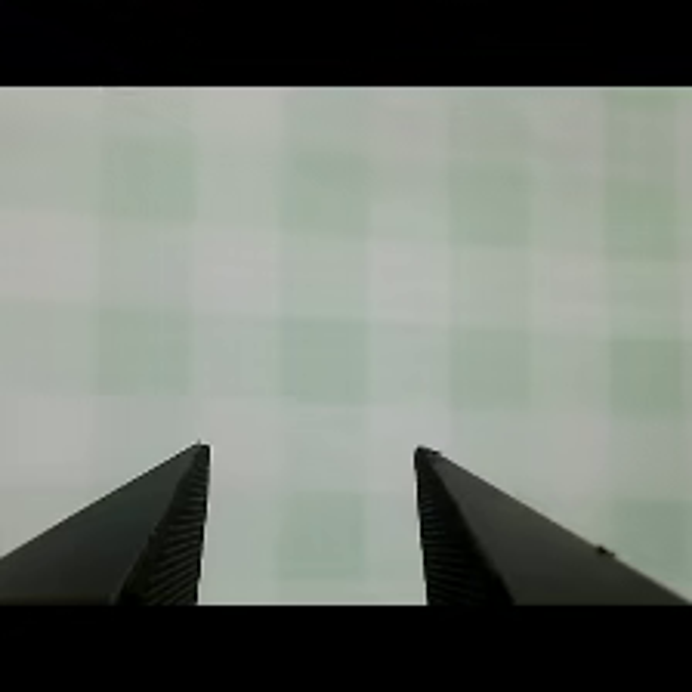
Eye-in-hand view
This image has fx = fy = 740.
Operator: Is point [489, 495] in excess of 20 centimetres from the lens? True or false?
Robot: false
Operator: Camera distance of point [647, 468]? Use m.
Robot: ~0.350 metres
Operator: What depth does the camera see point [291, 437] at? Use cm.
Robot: ~32.2 centimetres
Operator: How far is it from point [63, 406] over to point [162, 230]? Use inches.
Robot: ~3.3 inches
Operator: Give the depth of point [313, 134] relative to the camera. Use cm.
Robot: ~33.0 centimetres
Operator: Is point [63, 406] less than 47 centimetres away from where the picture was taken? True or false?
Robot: true
